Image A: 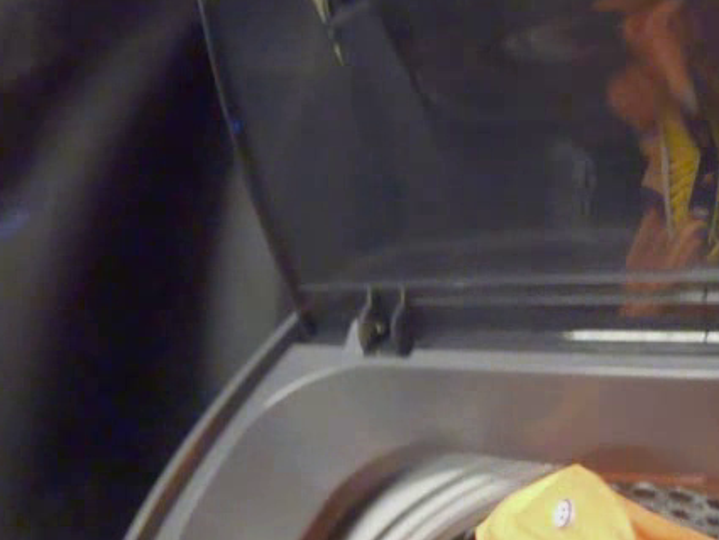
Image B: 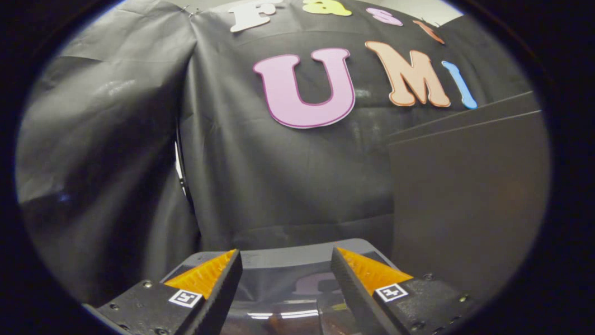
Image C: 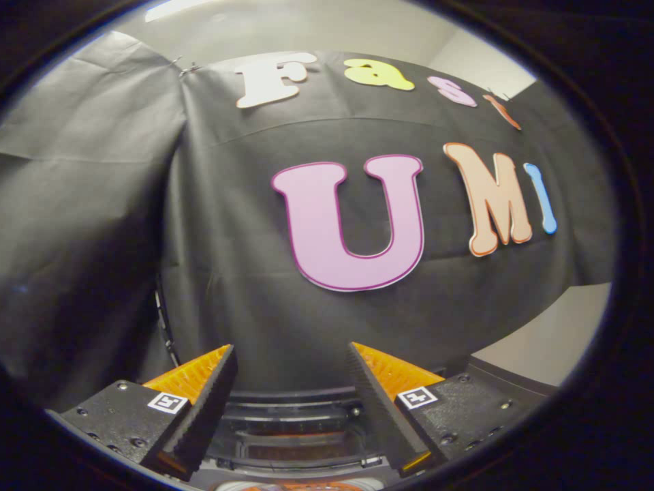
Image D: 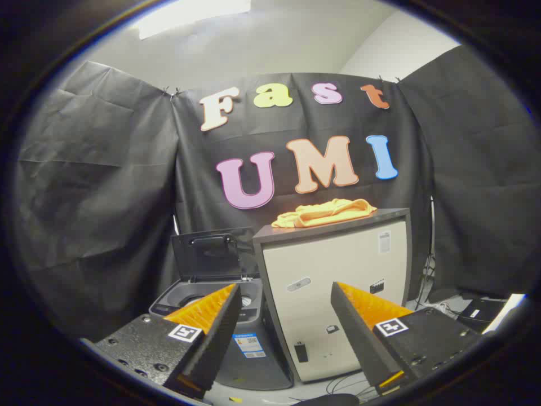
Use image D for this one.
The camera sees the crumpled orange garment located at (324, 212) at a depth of forty centimetres.
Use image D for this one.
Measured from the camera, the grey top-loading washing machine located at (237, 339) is thirty-four centimetres away.
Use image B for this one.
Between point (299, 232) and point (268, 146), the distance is thirty-one centimetres.
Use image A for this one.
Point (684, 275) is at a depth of twenty centimetres.
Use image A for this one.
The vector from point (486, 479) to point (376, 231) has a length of fourteen centimetres.
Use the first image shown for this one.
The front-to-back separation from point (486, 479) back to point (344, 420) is four centimetres.
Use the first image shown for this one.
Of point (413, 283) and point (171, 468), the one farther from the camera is point (413, 283).
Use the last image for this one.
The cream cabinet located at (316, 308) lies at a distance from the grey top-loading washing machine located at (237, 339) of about twenty-three centimetres.
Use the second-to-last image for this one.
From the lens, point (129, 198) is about twenty-five centimetres away.
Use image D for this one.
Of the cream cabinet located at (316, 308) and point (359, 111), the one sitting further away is point (359, 111).
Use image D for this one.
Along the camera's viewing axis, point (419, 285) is eighty-two centimetres out.
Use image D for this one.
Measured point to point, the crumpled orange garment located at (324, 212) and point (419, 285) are one hundred sixteen centimetres apart.
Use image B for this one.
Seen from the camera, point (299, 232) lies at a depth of fifty-two centimetres.
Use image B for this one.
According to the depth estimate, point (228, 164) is forty-nine centimetres from the camera.
